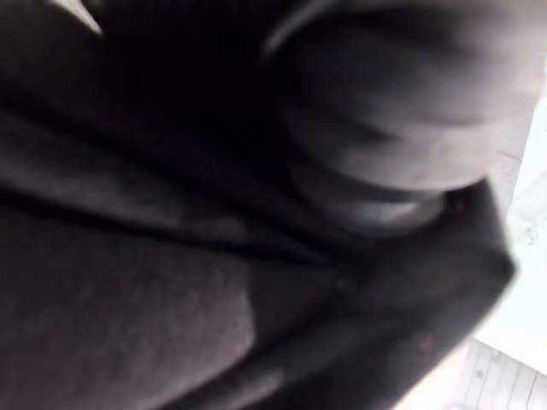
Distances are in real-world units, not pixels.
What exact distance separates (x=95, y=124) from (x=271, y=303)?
5.7cm

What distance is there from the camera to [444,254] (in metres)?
0.075

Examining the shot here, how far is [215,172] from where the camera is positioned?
62 mm

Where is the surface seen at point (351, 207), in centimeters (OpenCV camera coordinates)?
(1.9, -0.1, 6.8)

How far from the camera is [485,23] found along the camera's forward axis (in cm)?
3.8

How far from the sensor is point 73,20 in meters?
0.059

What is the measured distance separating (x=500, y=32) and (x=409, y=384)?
7.3 cm

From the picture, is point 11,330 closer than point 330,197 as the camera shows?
Yes

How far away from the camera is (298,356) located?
0.208ft

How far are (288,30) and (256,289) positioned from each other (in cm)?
5.6

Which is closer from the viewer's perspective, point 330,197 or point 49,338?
point 49,338

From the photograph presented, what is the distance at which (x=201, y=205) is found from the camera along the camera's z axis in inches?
2.41

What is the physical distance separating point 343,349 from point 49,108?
85mm

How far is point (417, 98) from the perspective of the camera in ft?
0.155

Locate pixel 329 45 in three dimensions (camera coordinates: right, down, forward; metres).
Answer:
(0.009, -0.029, 0.045)

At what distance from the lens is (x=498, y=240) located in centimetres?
7.4

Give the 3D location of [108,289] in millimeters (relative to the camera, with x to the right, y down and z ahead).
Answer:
(-33, 15, 49)

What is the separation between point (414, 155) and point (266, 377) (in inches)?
2.41

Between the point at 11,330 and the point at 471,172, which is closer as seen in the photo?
the point at 11,330

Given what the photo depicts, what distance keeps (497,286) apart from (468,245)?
0.012 m

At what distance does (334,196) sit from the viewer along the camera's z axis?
2.62 inches
